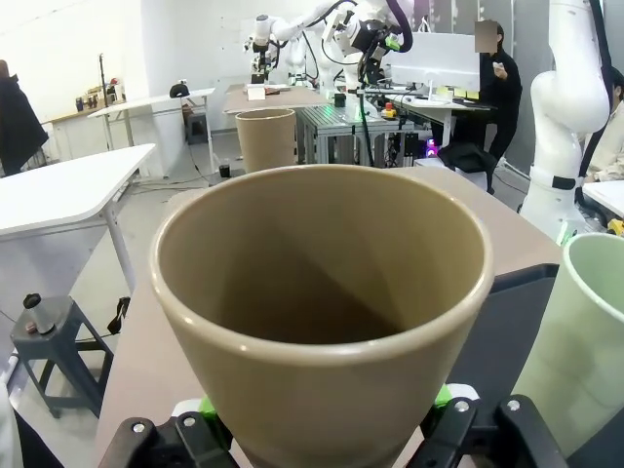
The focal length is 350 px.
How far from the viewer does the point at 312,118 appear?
7.068ft

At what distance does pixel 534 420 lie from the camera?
0.074 meters

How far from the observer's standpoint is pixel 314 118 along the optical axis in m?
2.149

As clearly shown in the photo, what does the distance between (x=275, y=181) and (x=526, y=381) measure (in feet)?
0.576

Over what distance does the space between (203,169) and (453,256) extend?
382.6cm

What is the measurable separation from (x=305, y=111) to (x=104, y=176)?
1760mm

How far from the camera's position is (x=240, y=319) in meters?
0.121

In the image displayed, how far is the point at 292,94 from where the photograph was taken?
2.138 meters

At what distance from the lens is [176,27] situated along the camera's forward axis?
4055 mm

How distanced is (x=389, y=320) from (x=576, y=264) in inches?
5.09

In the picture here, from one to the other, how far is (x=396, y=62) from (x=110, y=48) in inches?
144.33

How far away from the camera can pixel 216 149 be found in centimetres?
402.4

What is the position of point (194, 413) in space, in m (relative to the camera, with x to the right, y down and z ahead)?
(-0.035, 0.054, 0.093)

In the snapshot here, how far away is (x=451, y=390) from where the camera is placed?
0.101 metres

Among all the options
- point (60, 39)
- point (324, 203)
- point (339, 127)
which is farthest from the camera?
point (60, 39)

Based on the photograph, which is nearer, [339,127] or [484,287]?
[484,287]

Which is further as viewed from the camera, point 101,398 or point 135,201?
point 135,201

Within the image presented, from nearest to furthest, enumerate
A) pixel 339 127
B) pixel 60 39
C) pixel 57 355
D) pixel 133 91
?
pixel 57 355, pixel 339 127, pixel 133 91, pixel 60 39

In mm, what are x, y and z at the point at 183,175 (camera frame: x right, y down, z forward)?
(-1351, -645, 3540)

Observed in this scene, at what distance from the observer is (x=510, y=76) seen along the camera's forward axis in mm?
2055

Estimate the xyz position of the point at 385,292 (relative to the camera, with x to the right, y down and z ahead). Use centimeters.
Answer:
(2.6, 2.0, 12.2)

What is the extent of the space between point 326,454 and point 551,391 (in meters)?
0.137

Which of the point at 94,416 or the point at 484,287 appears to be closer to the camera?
the point at 484,287
